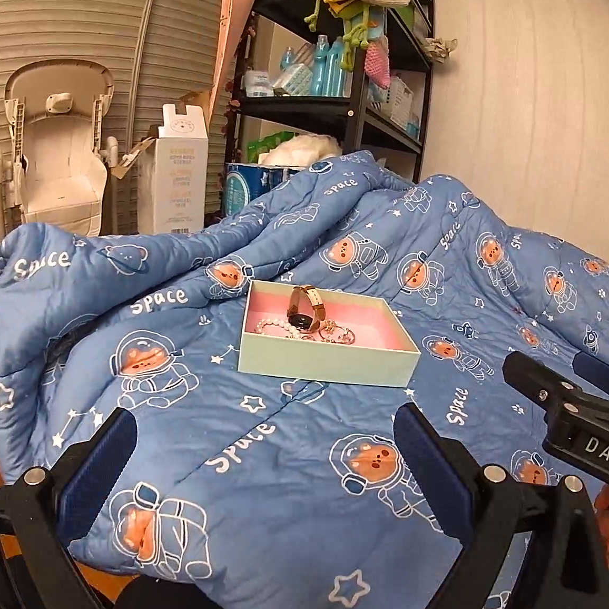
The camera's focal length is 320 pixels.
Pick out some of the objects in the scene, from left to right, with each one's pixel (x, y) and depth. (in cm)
- beige high chair: [55, 109], 85.2 cm
- white cardboard box: [172, 168], 60.5 cm
- brown wristwatch: [306, 324], 43.6 cm
- blue bottle: [319, 77], 78.6 cm
- black metal shelf: [331, 116], 79.9 cm
- blue bottle: [336, 75], 74.1 cm
- green pink box: [382, 353], 32.5 cm
- white plastic basket: [397, 105], 98.8 cm

